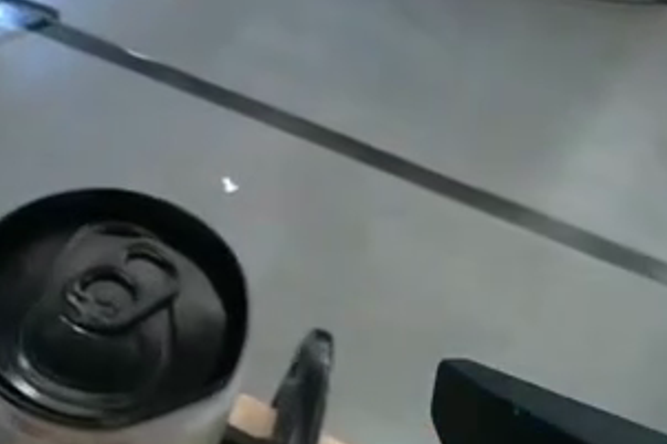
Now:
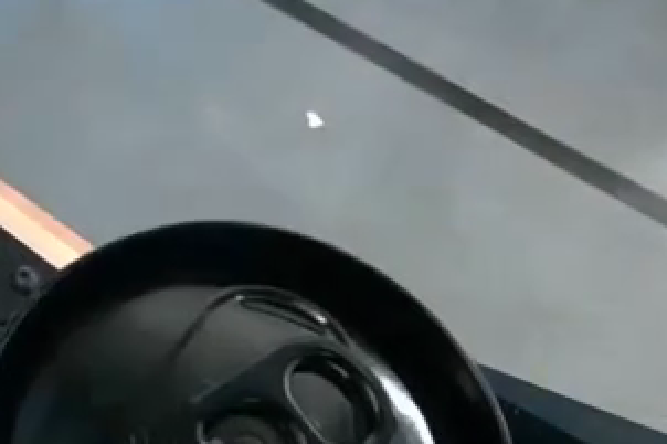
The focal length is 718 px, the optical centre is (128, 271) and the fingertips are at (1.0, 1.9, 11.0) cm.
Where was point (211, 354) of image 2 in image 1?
[80, 255]
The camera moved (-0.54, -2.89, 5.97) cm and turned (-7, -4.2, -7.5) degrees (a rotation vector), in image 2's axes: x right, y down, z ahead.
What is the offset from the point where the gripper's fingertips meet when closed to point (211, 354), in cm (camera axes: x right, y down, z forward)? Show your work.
In image 1: (80, 255)
Lens distortion: small
Corrected for the turn = (80, 255) rotated by (7, 4.2, 7.5) degrees = (141, 164)
Disparity in y = 164 - 354 = -190 px
Pixels from centre = 164 - 271 = -107 px
Depth = (focal length · move down - pixels from centre · move ahead) / disparity = (718 · (-2.89) - (-107) · 5.97) / (-190) = (-2075.02 - (-638.79)) / (-190) = -1436.23 / (-190) = 7.6 cm
Right of the camera = (x - centre x) · depth / focal length = (211 - 128) · 7.6 / 718 = 0.9 cm
Down from the camera = (y - centre y) · depth / focal length = (354 - 271) · 7.6 / 718 = 0.9 cm
From the fingertips = (right, down, depth) - fingertips = (0.9, 0.9, 7.6) - (1.0, 1.9, 11.0) = (-0.1, -1.0, -3.4) cm
Between the fingers? no
